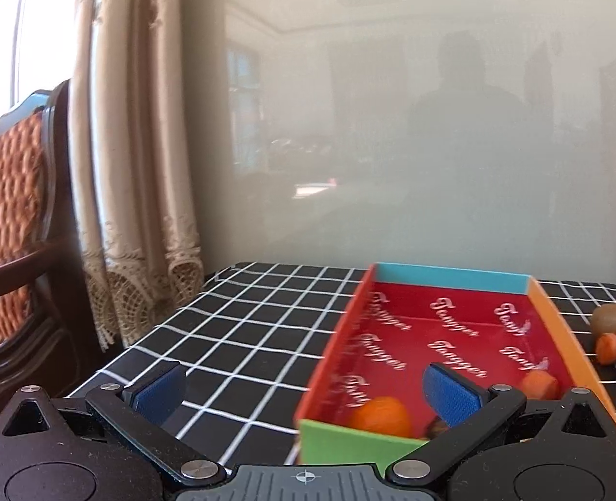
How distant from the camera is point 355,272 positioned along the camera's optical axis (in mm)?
514

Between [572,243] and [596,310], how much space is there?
0.744ft

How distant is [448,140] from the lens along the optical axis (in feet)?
1.600

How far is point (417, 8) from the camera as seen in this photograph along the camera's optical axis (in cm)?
44.2

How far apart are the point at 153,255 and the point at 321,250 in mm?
284

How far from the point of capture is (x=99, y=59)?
0.438 meters

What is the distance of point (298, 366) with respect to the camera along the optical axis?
0.955ft

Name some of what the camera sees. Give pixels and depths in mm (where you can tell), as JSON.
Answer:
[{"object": "curtain", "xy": [137, 161], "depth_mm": 532}, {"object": "orange chunk", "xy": [541, 384], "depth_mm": 196}, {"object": "box", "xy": [419, 363]}]

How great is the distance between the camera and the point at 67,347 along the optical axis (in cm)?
57.1

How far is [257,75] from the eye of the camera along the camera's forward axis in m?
0.548

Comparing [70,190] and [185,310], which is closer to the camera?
[185,310]

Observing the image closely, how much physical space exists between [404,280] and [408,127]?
10.33 inches

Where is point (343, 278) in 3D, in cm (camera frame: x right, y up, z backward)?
(4.8, -3.8, -49.3)

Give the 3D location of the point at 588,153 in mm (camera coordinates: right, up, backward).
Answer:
(426, 158, -414)

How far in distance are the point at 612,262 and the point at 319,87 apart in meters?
0.552

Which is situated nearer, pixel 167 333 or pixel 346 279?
pixel 167 333

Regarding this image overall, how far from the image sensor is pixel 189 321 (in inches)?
14.77

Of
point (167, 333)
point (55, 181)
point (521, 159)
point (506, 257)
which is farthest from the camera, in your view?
point (55, 181)
